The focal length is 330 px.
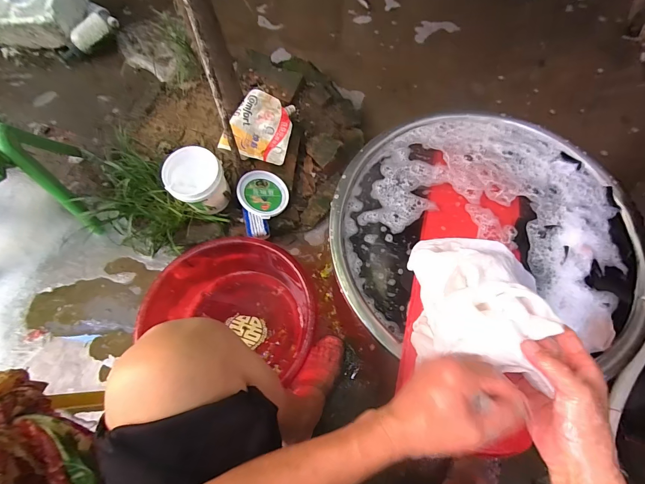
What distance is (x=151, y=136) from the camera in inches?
38.06

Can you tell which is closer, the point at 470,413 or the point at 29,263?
the point at 470,413

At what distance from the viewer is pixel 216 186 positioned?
77.2 centimetres

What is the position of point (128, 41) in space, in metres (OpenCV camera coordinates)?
(-0.660, -0.683, 1.201)

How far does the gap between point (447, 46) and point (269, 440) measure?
1.297 metres

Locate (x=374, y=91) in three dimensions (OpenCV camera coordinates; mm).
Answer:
(168, -474, 1055)

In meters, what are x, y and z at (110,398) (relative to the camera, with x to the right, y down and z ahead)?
(-0.185, 0.138, 0.290)

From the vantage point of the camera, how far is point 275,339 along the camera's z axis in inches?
29.22

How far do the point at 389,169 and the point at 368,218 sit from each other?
13.4cm

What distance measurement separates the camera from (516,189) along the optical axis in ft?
2.270

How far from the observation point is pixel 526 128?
0.749 metres

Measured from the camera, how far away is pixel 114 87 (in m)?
1.268

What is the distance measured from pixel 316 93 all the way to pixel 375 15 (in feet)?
1.502

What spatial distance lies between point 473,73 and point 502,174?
1.910 feet

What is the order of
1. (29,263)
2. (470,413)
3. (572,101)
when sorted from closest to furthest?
(470,413) → (29,263) → (572,101)

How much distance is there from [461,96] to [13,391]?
1.244m

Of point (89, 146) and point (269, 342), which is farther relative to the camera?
point (89, 146)

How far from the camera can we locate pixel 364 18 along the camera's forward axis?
1.204m

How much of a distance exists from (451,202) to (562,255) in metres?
0.239

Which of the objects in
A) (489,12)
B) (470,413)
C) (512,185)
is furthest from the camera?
(489,12)

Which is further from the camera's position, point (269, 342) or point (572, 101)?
point (572, 101)

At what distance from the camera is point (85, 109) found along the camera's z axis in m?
1.197

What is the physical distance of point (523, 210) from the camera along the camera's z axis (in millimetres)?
683
